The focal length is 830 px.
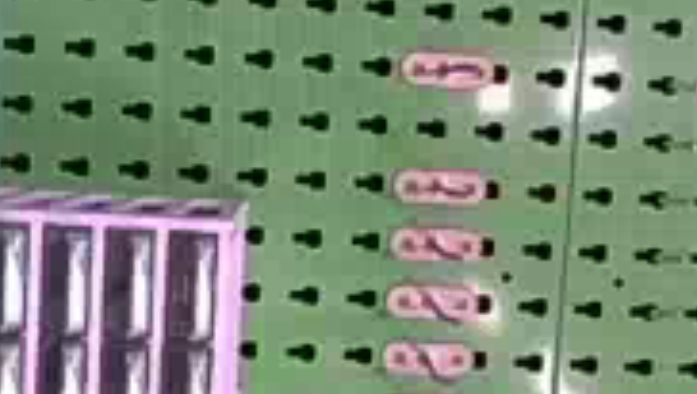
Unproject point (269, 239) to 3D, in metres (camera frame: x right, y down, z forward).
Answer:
(-0.067, 0.036, 0.708)

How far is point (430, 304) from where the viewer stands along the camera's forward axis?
2.367 feet

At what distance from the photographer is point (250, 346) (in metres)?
0.735

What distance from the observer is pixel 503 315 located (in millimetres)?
726

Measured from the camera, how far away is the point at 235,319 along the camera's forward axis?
65.4cm

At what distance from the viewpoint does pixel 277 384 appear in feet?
2.364

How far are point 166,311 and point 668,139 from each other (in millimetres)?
465

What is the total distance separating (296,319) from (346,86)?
205 mm

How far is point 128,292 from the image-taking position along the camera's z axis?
1.834ft

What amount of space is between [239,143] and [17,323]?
23.7 centimetres

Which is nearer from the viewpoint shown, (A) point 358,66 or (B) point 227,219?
(B) point 227,219

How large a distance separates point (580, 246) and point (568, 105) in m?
0.123

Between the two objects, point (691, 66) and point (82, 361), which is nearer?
point (82, 361)

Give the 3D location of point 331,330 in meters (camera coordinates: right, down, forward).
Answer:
(-0.015, 0.115, 0.719)

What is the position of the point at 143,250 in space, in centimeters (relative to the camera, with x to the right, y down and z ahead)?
(-13.6, 3.5, 54.9)

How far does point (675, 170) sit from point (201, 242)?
42.3 centimetres

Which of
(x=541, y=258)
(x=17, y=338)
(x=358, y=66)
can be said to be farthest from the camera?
(x=541, y=258)

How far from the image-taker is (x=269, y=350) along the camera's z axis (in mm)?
717

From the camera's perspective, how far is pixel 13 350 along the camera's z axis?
0.549 m

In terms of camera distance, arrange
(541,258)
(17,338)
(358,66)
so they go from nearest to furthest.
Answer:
(17,338), (358,66), (541,258)

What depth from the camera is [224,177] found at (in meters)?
0.700

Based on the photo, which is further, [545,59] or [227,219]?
[545,59]

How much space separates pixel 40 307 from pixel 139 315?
0.067 meters
